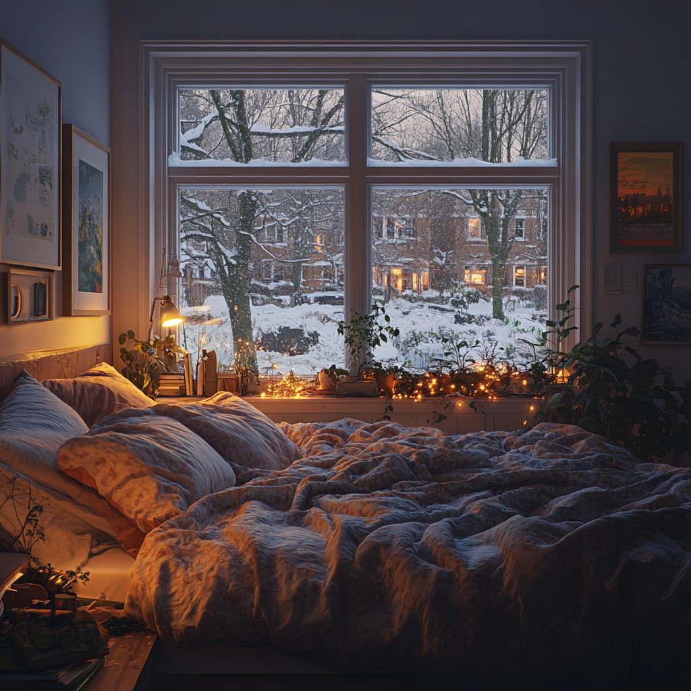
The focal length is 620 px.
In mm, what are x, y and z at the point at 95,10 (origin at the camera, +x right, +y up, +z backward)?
(-1353, 1814, -3350)

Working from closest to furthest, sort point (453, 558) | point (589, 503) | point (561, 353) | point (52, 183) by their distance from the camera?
point (453, 558)
point (589, 503)
point (52, 183)
point (561, 353)

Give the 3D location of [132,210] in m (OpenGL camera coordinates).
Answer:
(-1.27, 0.81, -3.69)

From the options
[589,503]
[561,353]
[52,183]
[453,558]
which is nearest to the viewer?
[453,558]

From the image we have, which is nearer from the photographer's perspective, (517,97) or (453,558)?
(453,558)

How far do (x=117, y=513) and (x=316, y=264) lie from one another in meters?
2.48

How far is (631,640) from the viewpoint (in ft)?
4.49

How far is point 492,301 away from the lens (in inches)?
156

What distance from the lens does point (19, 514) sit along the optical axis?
1.57 m

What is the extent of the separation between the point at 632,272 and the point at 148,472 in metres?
3.15

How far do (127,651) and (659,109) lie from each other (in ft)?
12.9

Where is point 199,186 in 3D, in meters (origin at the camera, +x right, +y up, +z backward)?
(-0.92, 1.00, -3.90)

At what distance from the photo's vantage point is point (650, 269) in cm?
373

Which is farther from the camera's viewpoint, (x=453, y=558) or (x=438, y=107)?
(x=438, y=107)

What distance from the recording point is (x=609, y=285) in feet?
12.3

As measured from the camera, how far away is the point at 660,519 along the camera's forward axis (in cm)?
163

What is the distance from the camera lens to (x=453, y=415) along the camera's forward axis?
11.7ft

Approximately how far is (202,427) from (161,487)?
514mm

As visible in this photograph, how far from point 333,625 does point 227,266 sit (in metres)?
2.89

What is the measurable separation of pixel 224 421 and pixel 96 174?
1795 mm

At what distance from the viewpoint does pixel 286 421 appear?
3.57 metres

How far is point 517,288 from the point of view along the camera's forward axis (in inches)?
156

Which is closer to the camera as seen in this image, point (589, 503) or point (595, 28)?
point (589, 503)
